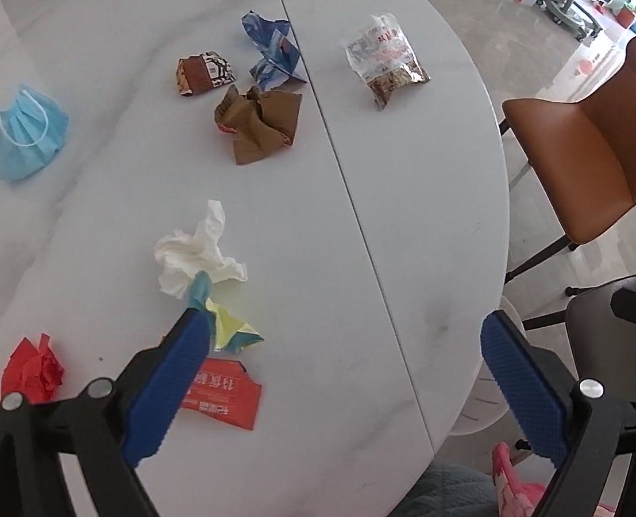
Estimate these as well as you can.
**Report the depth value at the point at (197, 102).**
13.3in

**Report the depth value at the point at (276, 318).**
11.0in

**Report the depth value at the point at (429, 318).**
11.4in

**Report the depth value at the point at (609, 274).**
46.8in

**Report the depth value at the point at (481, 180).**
13.3in

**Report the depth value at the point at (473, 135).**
14.0in

